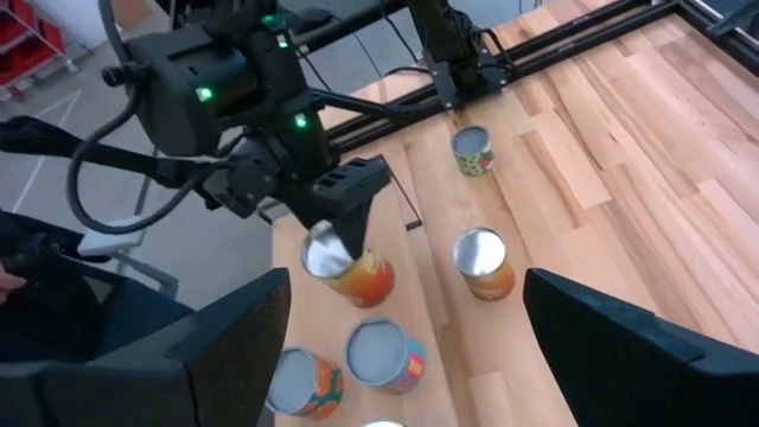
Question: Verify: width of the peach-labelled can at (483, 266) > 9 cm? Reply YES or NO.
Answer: NO

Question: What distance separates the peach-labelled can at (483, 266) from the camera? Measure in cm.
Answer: Approximately 46.9 cm.

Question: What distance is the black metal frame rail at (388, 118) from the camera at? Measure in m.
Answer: Looks like 0.768 m.

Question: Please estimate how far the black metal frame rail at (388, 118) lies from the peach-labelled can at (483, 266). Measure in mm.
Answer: It's about 407 mm.

